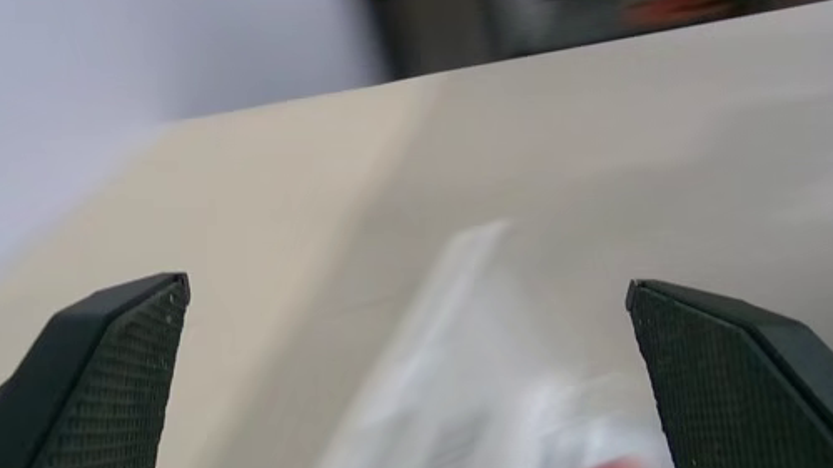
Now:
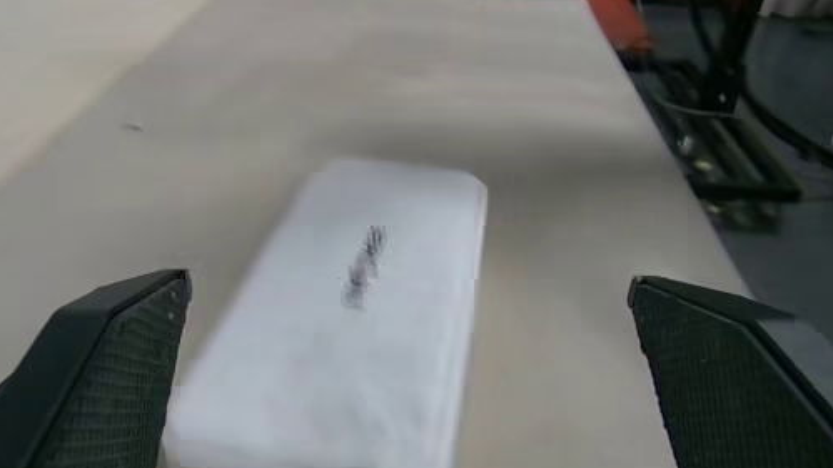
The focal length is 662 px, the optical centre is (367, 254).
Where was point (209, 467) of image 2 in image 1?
out of view
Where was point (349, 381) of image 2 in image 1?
out of view
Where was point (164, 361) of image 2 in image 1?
on the gripper
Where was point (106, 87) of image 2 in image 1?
[344, 253]
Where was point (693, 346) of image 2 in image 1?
on the gripper
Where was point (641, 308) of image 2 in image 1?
on the gripper
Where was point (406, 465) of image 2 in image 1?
out of view
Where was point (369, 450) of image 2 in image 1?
out of view
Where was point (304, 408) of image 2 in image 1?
out of view
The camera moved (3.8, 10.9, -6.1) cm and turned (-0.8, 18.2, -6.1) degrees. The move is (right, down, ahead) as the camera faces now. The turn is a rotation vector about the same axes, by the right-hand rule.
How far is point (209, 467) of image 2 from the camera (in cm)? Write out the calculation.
In image 1: out of view, so can't triangulate
Depth ≈ 18.7 cm
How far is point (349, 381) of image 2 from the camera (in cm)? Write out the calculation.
In image 1: out of view, so can't triangulate
Depth ≈ 21.2 cm
